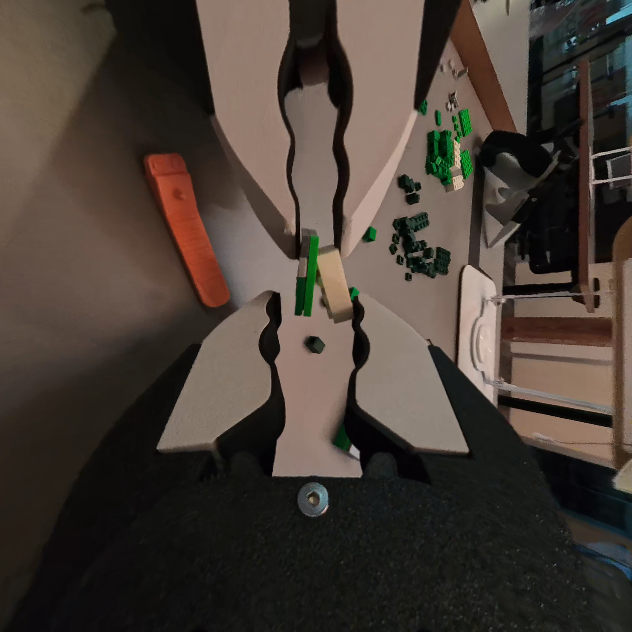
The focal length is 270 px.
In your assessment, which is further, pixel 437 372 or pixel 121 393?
pixel 121 393

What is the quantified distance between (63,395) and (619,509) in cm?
422.7

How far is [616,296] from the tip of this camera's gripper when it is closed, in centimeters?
36.8

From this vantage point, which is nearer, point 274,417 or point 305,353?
point 274,417

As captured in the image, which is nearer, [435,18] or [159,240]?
[435,18]

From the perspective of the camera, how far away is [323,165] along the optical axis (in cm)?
19.9

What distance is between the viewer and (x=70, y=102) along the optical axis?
0.105 metres

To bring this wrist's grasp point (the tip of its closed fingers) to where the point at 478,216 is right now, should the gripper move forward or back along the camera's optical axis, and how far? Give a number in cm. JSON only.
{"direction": "forward", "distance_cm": 28.9}

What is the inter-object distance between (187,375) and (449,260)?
1.147ft

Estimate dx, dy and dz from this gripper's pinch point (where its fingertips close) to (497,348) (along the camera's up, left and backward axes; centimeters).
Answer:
(-7.3, -35.0, -36.8)

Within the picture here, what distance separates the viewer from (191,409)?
7.0cm

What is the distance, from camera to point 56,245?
0.103 metres

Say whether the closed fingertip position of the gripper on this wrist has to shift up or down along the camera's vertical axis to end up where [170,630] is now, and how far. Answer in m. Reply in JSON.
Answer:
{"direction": "down", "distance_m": 0.052}

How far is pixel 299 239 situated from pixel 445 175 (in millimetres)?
304

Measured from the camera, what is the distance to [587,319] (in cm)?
182.1

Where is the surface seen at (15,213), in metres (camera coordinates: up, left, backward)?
(0.037, 0.108, -0.096)

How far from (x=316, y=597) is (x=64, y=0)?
0.203 meters

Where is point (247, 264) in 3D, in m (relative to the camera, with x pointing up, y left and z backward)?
(0.030, 0.041, -0.156)

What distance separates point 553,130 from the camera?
1706 millimetres

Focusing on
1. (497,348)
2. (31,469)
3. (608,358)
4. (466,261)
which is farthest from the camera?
(608,358)

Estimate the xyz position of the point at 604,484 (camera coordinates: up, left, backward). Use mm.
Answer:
(-1642, -2810, -2586)

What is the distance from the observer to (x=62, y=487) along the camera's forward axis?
0.103 meters

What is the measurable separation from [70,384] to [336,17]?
0.514ft

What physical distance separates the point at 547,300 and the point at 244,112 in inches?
150.86

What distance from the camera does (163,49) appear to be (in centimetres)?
12.7

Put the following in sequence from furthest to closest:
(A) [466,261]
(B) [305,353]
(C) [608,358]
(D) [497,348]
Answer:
(C) [608,358] > (D) [497,348] > (A) [466,261] > (B) [305,353]

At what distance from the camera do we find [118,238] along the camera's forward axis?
11.6 cm
